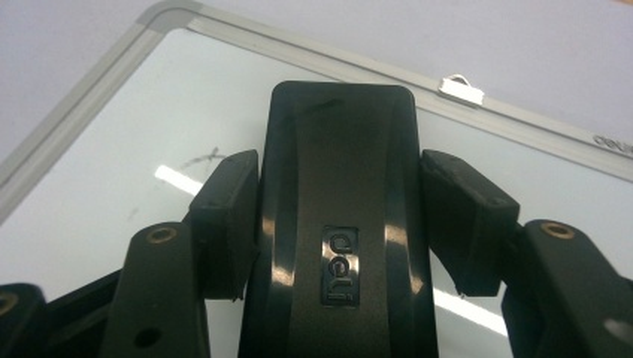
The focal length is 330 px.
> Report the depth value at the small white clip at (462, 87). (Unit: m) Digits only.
0.145
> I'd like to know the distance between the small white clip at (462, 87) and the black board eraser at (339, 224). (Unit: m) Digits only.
0.100
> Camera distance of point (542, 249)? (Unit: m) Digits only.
0.061
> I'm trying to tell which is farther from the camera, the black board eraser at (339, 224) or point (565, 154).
point (565, 154)
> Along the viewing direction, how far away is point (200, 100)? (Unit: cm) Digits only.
14.4
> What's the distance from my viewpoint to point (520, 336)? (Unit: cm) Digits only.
6.4
